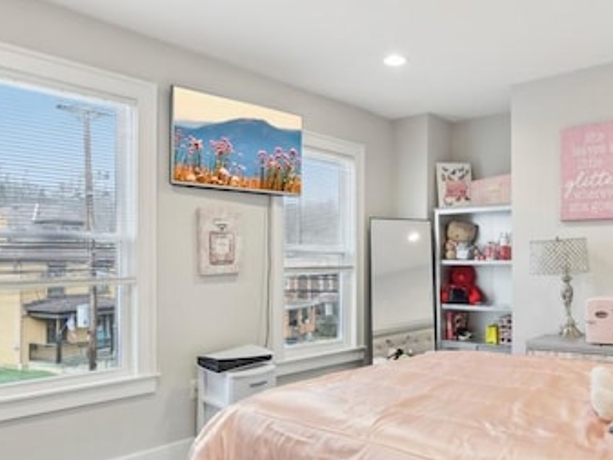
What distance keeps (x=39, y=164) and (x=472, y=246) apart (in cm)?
330

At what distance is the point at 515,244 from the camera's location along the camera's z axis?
375 centimetres

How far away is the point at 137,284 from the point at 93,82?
3.63ft

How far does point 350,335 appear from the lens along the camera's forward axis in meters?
4.36

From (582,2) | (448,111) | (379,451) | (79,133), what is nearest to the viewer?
(379,451)

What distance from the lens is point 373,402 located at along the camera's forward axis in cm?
170

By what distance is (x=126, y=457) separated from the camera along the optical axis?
3.09 meters

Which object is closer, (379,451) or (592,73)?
(379,451)

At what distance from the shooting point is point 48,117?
2.99 meters

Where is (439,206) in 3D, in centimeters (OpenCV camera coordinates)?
(121, -21, 466)

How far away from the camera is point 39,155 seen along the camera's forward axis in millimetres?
2949

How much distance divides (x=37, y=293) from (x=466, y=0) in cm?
263

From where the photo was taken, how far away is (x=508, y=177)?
165 inches

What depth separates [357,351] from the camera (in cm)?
436

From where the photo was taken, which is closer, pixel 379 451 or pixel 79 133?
pixel 379 451

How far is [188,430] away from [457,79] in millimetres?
2984

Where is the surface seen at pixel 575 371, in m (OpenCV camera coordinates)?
(1.11, 0.59, 2.02)

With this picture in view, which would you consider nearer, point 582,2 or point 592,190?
point 582,2

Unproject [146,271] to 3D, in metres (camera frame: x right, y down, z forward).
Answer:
(-0.89, 0.25, 3.20)

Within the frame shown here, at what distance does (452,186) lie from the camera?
4624 millimetres

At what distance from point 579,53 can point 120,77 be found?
107 inches

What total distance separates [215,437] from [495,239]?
3394 millimetres

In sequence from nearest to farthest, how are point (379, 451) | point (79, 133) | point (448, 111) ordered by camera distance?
point (379, 451), point (79, 133), point (448, 111)
